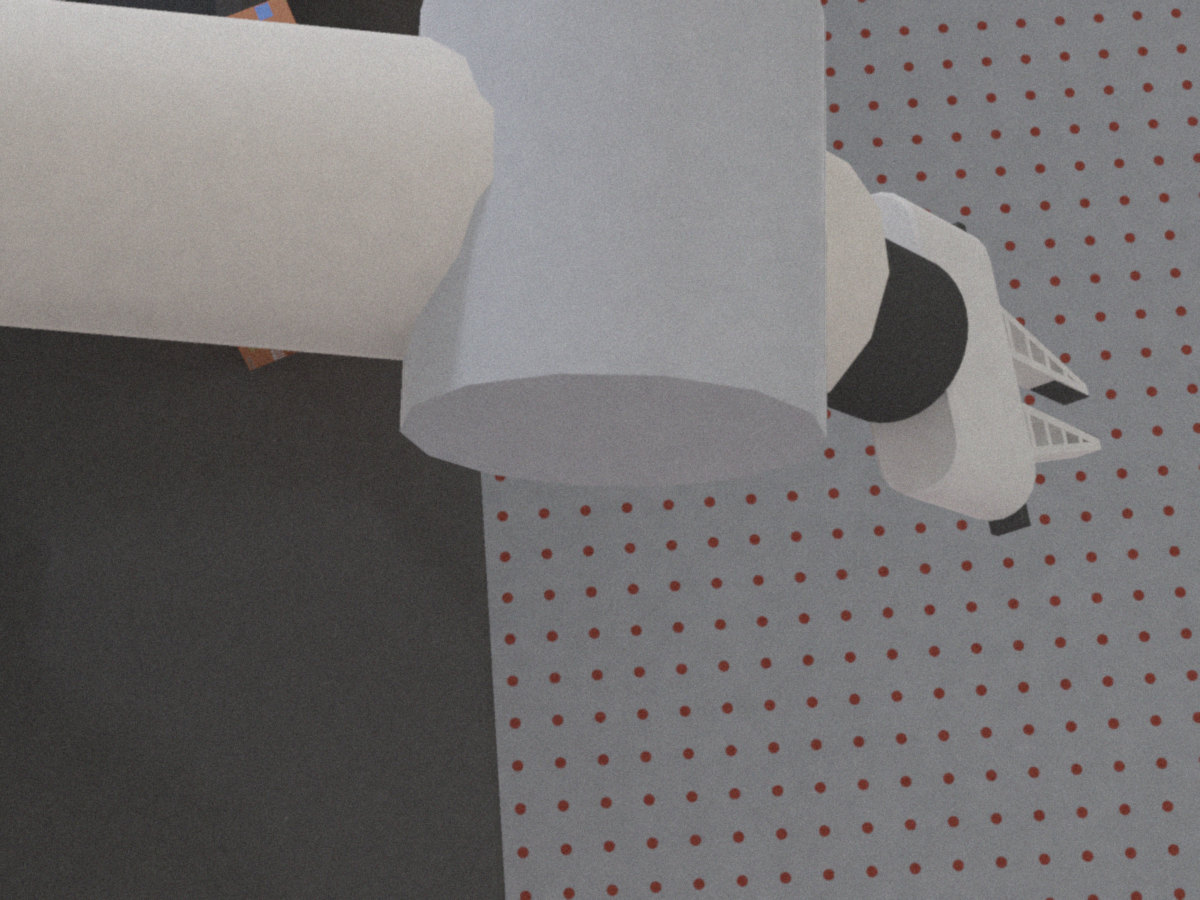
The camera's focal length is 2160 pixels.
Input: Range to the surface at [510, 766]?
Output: about 182 cm
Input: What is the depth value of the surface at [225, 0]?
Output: about 90 cm
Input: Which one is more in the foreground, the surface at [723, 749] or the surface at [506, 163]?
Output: the surface at [506, 163]
